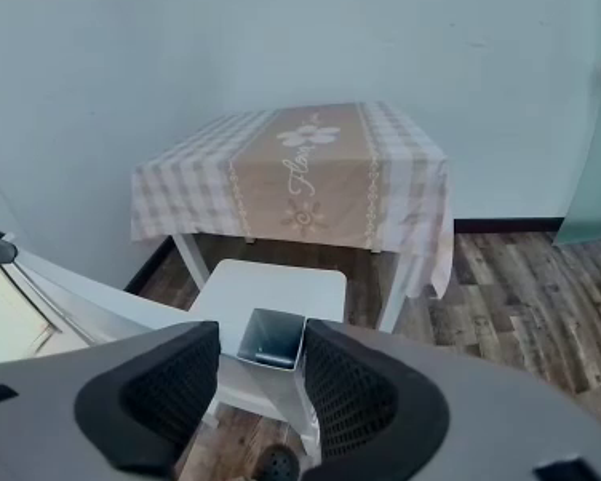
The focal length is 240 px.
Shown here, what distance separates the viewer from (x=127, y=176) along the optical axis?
0.992 m

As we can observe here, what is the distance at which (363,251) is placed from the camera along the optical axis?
4.293 feet

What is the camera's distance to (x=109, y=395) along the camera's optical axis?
4.7 centimetres

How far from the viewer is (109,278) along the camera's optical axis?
951 mm

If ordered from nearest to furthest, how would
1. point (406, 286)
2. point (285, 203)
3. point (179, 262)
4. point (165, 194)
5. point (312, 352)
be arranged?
point (312, 352) → point (285, 203) → point (165, 194) → point (406, 286) → point (179, 262)

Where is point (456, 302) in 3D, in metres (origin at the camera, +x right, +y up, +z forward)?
(0.701, -0.292, 1.022)

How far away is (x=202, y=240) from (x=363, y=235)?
119.6cm

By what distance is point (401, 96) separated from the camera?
91.7cm

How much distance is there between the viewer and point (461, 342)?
2.891ft

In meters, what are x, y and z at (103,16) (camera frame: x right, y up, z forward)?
(-0.918, 1.054, 0.608)

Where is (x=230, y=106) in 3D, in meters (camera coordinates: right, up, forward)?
(-0.330, 0.657, 1.030)

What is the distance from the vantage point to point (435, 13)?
2.211 ft

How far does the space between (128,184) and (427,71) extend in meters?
1.507

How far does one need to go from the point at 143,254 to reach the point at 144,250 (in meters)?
0.029

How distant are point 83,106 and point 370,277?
1545mm

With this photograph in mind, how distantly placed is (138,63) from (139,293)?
129.3 cm

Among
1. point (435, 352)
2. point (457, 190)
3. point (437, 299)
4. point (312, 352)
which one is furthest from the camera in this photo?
point (457, 190)

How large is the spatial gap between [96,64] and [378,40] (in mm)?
1270

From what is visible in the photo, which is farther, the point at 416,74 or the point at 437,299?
the point at 437,299

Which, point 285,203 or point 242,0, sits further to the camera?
point 242,0

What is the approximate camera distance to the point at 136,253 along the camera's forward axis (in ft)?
3.690

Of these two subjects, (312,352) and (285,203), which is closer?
(312,352)

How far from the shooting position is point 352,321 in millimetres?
1016
